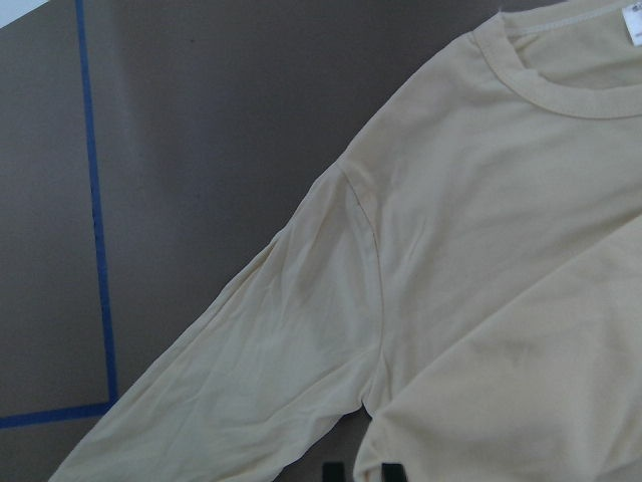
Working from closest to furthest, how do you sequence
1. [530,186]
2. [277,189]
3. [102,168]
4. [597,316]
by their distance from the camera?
[597,316]
[530,186]
[277,189]
[102,168]

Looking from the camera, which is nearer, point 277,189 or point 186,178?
point 277,189

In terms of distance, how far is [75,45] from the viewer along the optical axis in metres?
0.441

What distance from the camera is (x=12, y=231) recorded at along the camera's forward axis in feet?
1.448

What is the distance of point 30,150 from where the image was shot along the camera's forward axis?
1.463 ft

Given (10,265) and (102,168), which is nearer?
(102,168)

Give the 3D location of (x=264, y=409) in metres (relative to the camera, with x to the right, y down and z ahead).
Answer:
(-0.040, 0.117, 0.321)

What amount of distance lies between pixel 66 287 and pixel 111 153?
0.124 m

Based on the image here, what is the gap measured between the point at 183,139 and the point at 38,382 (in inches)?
9.79

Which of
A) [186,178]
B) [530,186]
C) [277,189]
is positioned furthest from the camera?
[186,178]

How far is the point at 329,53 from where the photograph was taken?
338 mm

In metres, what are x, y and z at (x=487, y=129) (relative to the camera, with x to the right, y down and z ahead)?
(0.103, -0.069, 0.290)

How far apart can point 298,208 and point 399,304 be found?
0.099 metres

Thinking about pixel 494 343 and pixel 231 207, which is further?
pixel 231 207

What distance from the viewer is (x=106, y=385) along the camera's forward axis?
378 millimetres

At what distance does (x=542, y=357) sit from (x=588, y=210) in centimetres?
8.8

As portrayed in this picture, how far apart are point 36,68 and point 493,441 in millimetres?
510

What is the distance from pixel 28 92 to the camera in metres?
0.457

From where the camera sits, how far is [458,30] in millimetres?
305

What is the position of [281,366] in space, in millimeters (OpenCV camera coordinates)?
(-28, 87, 321)

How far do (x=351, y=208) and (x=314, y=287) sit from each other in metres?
0.060

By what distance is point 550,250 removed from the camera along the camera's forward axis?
0.268 meters

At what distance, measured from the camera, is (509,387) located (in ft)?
0.802
